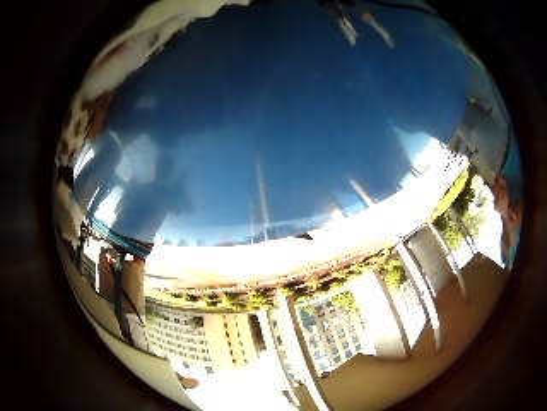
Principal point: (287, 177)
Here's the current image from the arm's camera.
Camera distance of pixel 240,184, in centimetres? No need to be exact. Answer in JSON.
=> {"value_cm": 9}
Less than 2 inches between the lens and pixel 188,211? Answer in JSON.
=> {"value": false}
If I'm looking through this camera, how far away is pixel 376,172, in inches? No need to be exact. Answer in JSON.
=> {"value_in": 5}
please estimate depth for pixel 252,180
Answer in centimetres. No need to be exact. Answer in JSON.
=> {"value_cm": 9}
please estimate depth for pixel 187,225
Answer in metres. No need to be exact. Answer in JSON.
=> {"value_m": 0.11}
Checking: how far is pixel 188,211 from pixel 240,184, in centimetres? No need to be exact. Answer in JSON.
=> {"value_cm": 6}
